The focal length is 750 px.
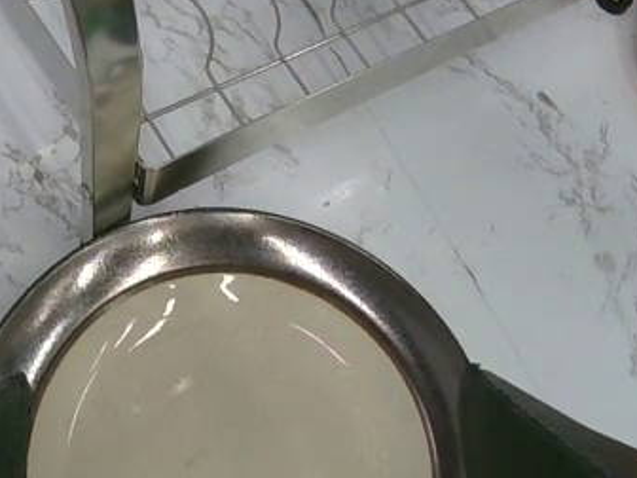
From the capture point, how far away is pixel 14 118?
14.37 inches

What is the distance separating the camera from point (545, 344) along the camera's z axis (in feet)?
1.283

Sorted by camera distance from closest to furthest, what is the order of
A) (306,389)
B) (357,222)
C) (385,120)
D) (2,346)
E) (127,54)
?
(127,54) → (2,346) → (306,389) → (357,222) → (385,120)

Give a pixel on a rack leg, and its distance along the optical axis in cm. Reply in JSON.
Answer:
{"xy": [86, 33], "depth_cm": 21.7}

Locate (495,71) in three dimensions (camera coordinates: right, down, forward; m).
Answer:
(0.105, -0.100, 0.467)

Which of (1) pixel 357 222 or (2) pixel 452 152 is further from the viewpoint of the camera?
(2) pixel 452 152

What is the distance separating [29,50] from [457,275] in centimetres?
25.3

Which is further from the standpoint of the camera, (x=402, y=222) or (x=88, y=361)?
(x=402, y=222)

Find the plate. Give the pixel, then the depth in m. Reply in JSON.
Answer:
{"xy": [230, 477], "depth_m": 0.317}

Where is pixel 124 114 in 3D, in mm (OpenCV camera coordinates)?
(-66, -42, 252)

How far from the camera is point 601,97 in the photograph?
1.576 feet

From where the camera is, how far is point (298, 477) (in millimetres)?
325

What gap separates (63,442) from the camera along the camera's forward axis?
0.995 feet

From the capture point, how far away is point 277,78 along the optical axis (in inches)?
16.54

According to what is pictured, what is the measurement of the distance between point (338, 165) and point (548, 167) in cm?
12.7

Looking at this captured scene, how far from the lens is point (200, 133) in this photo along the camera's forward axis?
0.391 m

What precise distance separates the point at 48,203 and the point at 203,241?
0.082m

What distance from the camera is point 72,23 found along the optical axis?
0.217m

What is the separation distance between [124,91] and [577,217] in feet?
0.935
